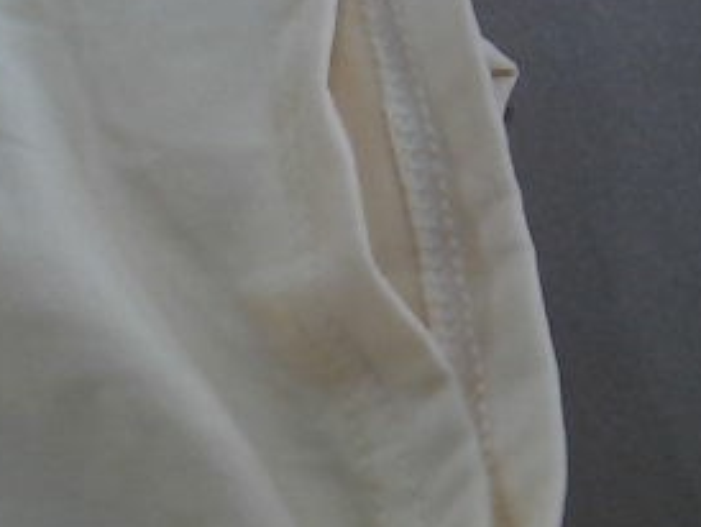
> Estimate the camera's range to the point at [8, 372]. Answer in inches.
The point at [8, 372] sits about 7.8 in away.
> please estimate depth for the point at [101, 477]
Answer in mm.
About 186 mm.
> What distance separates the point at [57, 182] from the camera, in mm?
Roughly 216 mm from the viewpoint.
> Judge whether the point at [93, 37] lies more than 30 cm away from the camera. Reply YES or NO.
NO.
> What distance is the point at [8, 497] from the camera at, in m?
0.186 m or so.
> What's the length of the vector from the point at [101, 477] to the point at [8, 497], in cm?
The distance is about 1.5 cm.
